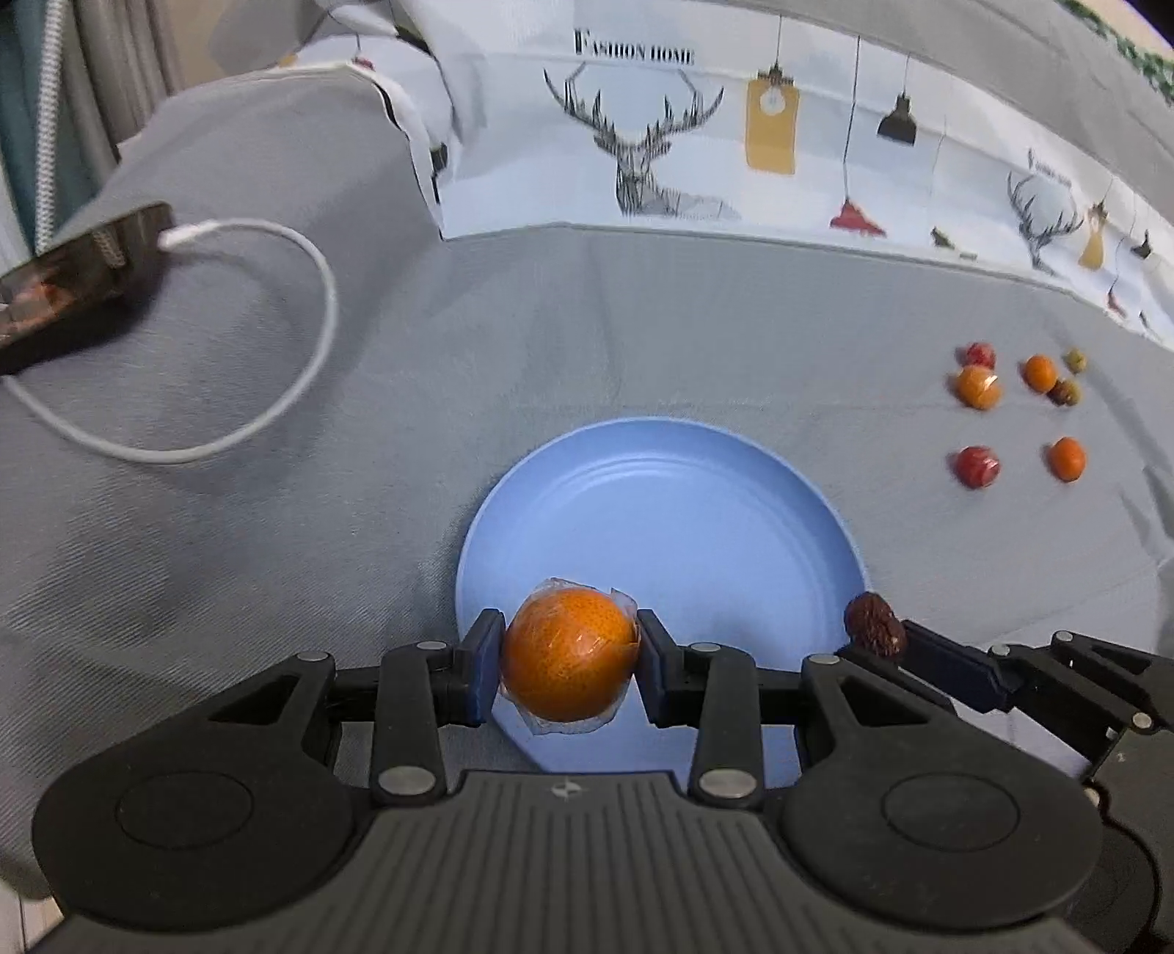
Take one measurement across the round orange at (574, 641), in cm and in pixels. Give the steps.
True size ≈ 3.4 cm
Endpoints: (529, 711), (605, 595)
Size in pixels = sqrt((605 - 529)^2 + (711 - 595)^2) = 139 px
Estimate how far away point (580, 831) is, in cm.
5.2
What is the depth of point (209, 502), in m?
0.158
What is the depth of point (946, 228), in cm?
51.8
